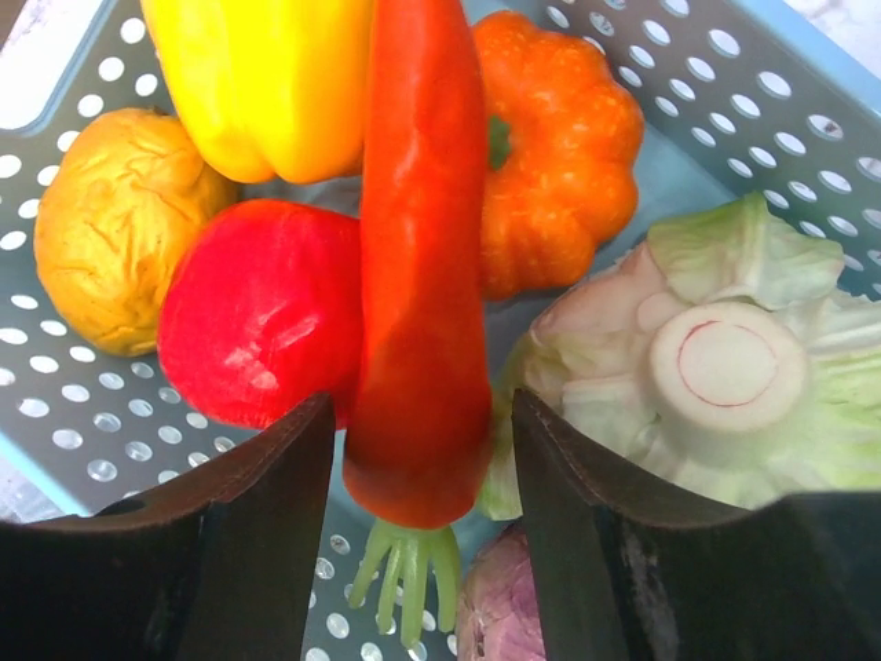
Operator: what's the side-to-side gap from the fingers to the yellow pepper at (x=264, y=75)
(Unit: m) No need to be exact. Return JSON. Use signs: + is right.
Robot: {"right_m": -0.04}
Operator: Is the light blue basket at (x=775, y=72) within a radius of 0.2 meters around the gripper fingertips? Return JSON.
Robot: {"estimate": true}
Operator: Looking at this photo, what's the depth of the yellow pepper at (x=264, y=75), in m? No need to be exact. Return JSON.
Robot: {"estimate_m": 0.14}
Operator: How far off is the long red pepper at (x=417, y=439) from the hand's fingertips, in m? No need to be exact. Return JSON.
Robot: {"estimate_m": 0.02}
